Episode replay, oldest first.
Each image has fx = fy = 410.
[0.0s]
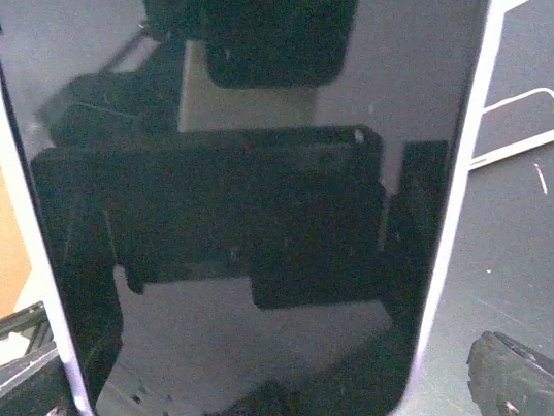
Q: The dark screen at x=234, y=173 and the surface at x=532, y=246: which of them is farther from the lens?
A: The surface at x=532, y=246.
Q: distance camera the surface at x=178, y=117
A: ~2.8 in.
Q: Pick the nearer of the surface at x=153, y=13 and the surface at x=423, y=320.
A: The surface at x=153, y=13.
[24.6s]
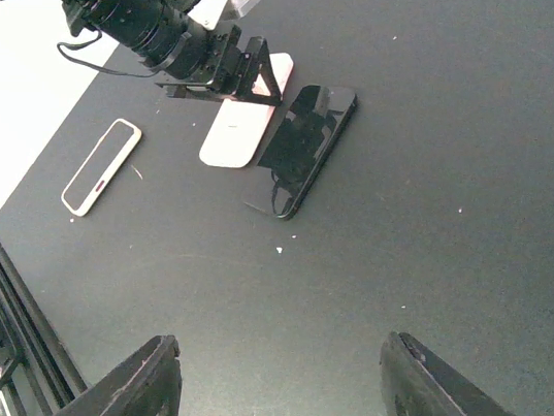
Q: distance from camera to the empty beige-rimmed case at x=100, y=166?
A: ~22.9 in.
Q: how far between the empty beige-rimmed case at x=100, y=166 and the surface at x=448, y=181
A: ~18.7 in.
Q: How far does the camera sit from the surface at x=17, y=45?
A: ~28.4 in.
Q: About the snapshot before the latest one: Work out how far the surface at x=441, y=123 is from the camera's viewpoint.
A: ~3.0 in.
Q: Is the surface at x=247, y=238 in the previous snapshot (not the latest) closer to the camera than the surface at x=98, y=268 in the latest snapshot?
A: Yes.
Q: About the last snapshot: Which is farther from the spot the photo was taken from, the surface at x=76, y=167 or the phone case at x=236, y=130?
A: The surface at x=76, y=167.
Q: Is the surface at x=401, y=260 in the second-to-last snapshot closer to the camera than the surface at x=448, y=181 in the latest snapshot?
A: Yes.
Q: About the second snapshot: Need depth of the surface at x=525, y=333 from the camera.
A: ~9.6 in.
